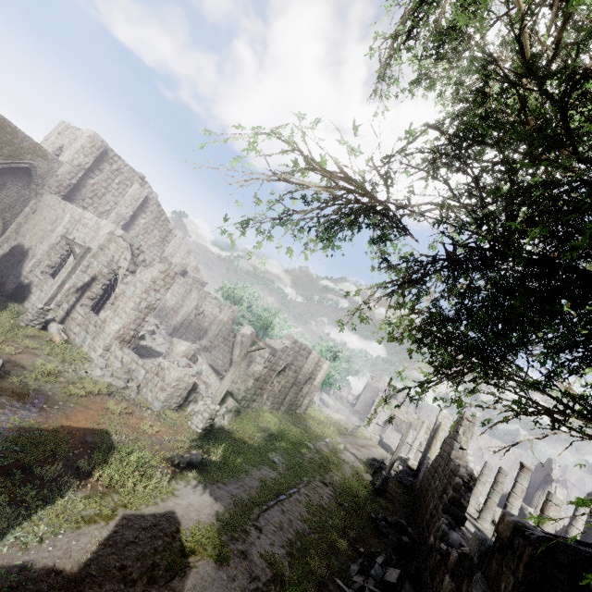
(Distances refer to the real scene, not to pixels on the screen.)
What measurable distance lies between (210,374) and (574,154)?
19.0 m

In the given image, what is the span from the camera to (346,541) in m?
10.4

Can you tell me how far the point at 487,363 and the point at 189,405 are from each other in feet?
46.9

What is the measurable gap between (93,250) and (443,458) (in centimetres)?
2348

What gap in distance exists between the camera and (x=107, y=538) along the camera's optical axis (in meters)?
5.77

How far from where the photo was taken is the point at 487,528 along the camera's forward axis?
634 inches

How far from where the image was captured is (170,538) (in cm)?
657

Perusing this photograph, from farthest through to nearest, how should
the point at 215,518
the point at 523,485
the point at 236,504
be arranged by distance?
the point at 523,485 → the point at 236,504 → the point at 215,518

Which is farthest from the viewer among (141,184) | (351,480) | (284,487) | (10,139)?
(141,184)

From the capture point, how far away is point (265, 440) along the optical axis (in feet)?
53.5

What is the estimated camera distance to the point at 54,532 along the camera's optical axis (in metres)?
5.39

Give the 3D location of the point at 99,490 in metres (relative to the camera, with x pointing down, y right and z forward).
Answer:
(4.55, -4.60, 6.92)

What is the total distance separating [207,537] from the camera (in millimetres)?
7234

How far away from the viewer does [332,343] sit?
125ft

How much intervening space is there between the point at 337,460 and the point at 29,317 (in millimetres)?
19489

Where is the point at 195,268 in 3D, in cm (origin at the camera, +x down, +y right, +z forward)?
(-378, -1389, 4097)

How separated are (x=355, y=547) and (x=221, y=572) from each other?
6670 mm

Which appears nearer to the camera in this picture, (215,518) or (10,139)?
(215,518)

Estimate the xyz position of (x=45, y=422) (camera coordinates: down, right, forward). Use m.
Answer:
(3.46, -6.85, 8.10)

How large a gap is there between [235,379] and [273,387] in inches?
219

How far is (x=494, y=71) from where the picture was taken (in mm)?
1808

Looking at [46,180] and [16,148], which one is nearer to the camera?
[16,148]

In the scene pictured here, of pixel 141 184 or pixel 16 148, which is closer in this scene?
pixel 16 148
